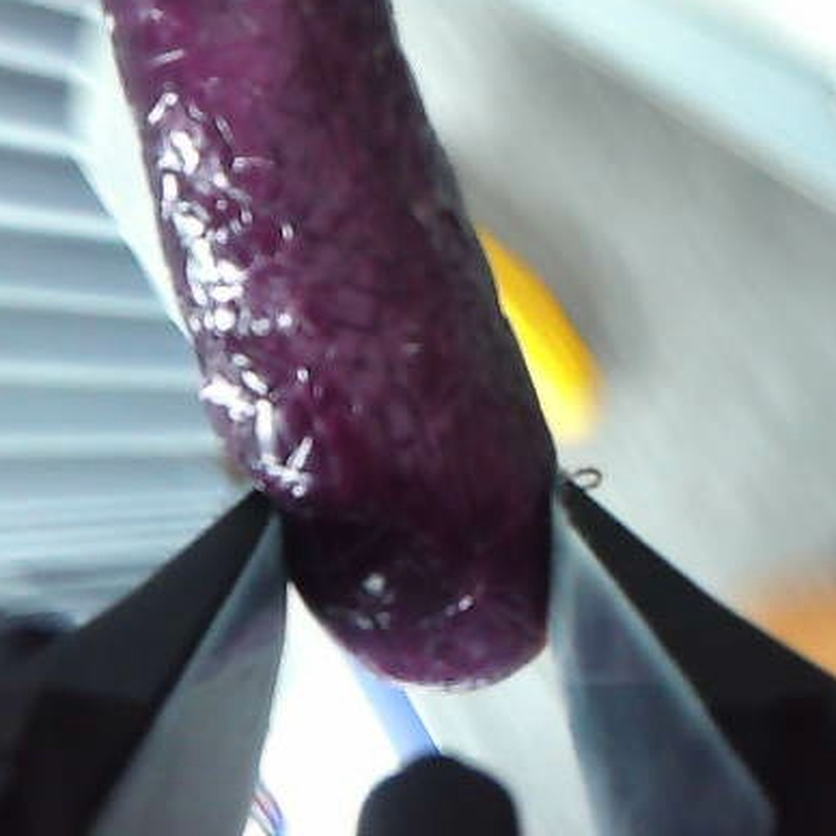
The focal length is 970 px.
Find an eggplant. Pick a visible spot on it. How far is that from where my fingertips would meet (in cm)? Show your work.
Where the fingertips would meet: at (423, 503), depth ≈ 13.4 cm
Eggplant: at (324, 279), depth ≈ 10.6 cm
Ahead = object depth − fingertip depth = 10.6 − 13.4 = -2.8 cm
Right of the fingertips ≈ -1.1 cm
Down from the fingertips ≈ -3.0 cm
Total distance = √(ahead² + right² + down²) = √((-2.8)² + (-1.1)² + (-3.0)²) = 4.2 cm
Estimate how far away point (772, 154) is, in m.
0.268
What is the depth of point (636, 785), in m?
0.093
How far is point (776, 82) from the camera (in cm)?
26.8
